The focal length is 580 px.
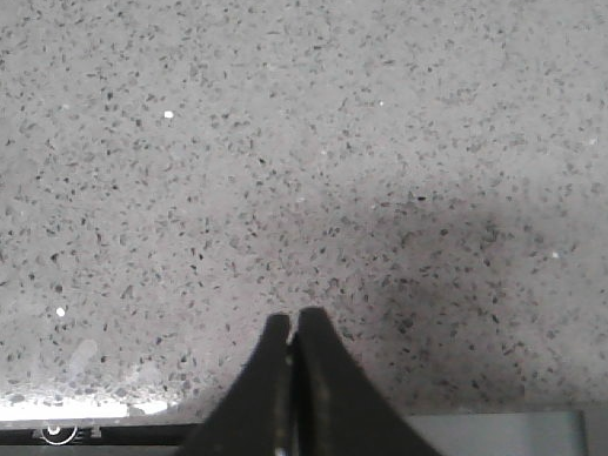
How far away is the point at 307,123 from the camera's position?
218 millimetres

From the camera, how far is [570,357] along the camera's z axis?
208 millimetres

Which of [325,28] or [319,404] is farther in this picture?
[325,28]

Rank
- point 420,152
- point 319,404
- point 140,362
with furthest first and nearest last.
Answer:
point 420,152
point 140,362
point 319,404

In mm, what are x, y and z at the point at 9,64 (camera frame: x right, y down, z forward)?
(-110, -61, 214)

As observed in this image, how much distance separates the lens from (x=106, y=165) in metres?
0.210

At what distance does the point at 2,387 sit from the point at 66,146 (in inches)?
3.33

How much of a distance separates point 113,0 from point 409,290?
15.8 centimetres

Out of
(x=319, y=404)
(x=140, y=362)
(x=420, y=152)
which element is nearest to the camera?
(x=319, y=404)

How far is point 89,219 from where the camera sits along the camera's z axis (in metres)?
0.206

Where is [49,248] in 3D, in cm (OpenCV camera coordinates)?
(-8.9, 0.7, 20.3)

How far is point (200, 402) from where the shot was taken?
0.647ft

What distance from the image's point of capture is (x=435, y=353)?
20.5 cm

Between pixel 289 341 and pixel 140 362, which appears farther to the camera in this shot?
pixel 140 362

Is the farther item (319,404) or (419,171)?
(419,171)

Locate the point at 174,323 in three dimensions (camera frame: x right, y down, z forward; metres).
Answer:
(-0.045, 0.033, 0.201)

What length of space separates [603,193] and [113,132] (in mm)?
184

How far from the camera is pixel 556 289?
0.696 feet

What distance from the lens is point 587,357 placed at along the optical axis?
0.684 ft

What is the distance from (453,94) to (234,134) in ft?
0.283

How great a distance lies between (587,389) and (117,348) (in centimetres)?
16.2

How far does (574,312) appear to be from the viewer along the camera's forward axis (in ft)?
0.693

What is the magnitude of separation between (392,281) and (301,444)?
0.117 meters
